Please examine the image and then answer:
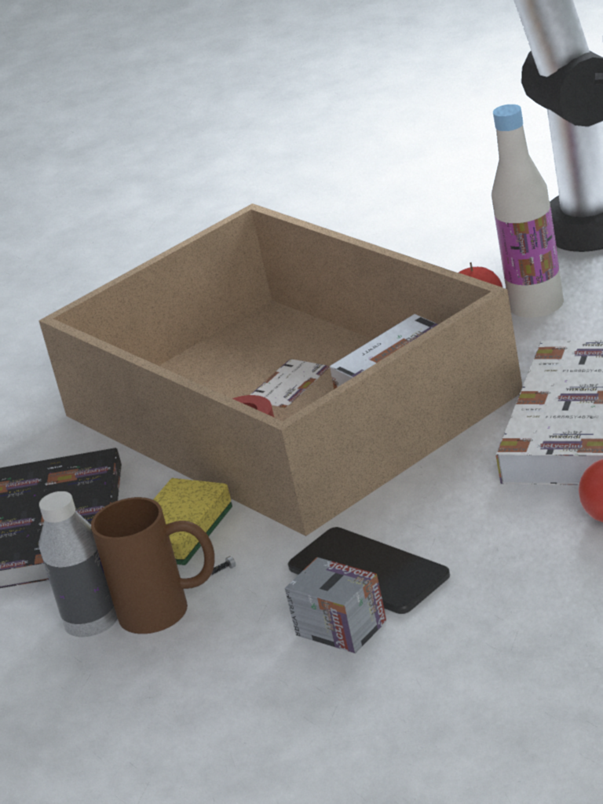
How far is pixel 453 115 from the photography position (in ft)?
9.07

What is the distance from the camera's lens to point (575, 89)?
2271 millimetres

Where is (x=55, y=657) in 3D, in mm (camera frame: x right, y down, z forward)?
(-223, 231, 1902)

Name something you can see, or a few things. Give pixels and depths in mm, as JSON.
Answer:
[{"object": "mug", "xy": [145, 564], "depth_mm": 1870}, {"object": "phone", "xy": [381, 559], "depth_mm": 1922}]

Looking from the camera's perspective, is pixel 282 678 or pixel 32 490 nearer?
pixel 282 678

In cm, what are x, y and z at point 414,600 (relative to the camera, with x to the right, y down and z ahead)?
(10.0, 17.5, 186.0)

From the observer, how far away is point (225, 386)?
2.26m

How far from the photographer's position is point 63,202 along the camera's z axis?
9.066ft

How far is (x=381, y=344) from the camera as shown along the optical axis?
2.12 metres

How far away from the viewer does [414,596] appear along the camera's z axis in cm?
186.4

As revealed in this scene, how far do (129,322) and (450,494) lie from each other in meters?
0.46

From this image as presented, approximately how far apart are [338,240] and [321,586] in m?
0.54

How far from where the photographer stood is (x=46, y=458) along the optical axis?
7.243 ft

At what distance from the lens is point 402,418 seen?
203.4cm

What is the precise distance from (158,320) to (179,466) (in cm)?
24.1

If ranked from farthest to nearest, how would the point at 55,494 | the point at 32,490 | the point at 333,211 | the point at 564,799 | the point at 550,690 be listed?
1. the point at 333,211
2. the point at 32,490
3. the point at 55,494
4. the point at 550,690
5. the point at 564,799

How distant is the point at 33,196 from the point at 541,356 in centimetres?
92.9

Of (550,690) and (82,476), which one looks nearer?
(550,690)
